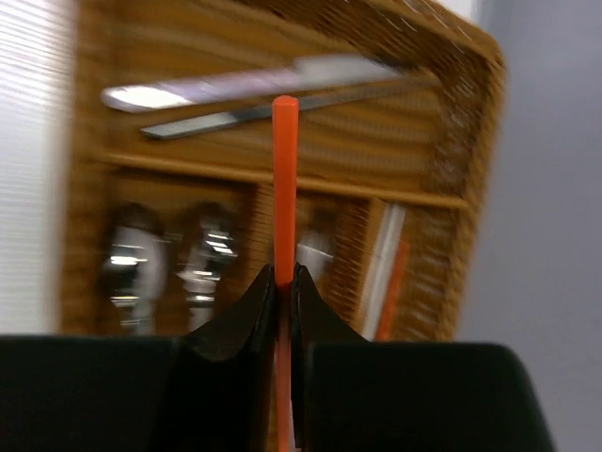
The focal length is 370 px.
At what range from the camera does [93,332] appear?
232mm

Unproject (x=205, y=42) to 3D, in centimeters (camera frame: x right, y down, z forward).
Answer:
(-6.1, -12.0, 23.2)

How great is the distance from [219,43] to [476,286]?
1.060 feet

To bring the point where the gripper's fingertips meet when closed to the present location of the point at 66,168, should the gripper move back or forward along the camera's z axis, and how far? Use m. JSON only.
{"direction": "forward", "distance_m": 0.020}

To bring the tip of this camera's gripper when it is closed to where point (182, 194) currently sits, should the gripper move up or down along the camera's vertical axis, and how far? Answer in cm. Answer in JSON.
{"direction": "up", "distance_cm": 4.1}

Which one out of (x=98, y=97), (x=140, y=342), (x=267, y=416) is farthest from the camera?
(x=98, y=97)

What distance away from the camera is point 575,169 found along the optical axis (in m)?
0.31

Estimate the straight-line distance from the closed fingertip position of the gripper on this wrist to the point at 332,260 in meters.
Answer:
0.15

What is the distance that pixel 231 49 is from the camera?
24.0 centimetres

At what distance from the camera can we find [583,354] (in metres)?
0.29

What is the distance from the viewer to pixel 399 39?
26.6 centimetres

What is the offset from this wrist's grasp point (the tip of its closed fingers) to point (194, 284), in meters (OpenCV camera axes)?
(-0.067, 0.020, 0.101)

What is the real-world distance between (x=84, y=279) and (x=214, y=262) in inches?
3.04

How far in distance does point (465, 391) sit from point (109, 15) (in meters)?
0.25

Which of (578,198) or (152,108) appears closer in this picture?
(152,108)

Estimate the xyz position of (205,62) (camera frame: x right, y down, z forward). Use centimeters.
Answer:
(-6.1, -10.8, 23.4)

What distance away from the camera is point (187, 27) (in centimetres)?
22.5

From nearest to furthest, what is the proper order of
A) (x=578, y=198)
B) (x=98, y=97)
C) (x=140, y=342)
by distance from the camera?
(x=140, y=342) → (x=98, y=97) → (x=578, y=198)

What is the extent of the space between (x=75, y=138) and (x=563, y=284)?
0.36 metres

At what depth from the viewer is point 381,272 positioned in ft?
1.10

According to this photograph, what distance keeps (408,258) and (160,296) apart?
220mm

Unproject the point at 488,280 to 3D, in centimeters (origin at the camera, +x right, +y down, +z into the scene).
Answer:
(18.6, 4.8, 36.4)

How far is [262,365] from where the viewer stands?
8.5 centimetres

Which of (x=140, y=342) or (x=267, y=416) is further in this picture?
(x=267, y=416)

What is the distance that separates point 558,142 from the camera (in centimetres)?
31.8

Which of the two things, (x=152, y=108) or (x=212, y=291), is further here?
(x=212, y=291)

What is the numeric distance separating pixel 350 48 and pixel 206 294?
21.0cm
